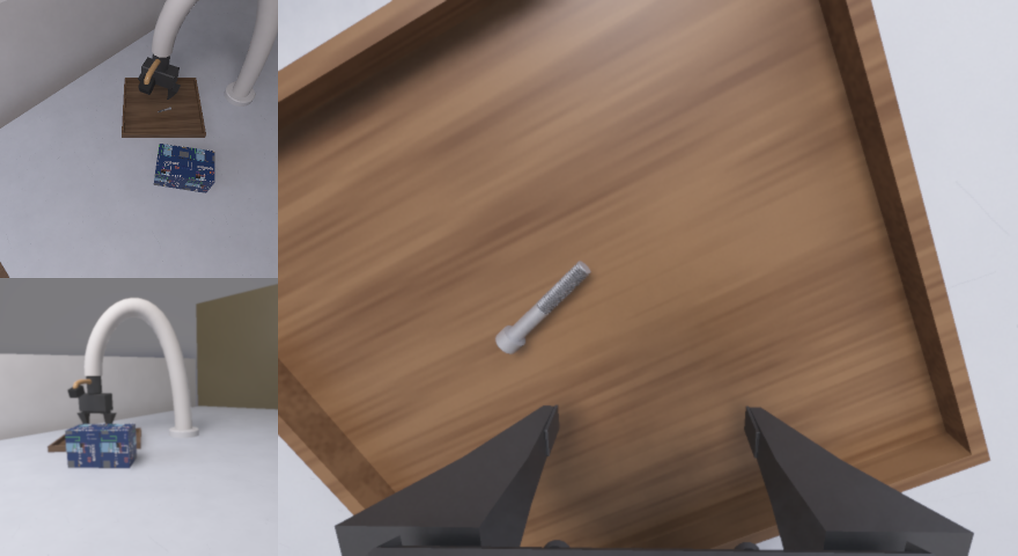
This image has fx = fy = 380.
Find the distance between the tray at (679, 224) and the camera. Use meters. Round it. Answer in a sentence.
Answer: Its depth is about 0.13 m.
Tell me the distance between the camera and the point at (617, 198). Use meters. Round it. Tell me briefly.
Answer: 0.13 m or so.
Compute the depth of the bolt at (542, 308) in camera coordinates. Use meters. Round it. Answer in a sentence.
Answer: I'd say 0.13 m.
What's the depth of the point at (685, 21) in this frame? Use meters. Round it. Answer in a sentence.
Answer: The point at (685, 21) sits about 0.12 m away.
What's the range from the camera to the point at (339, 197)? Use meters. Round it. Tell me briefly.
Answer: Estimated at 0.13 m.
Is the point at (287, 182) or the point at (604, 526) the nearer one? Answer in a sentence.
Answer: It looks like the point at (287, 182) is nearer.
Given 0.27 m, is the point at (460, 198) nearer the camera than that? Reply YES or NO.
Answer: YES
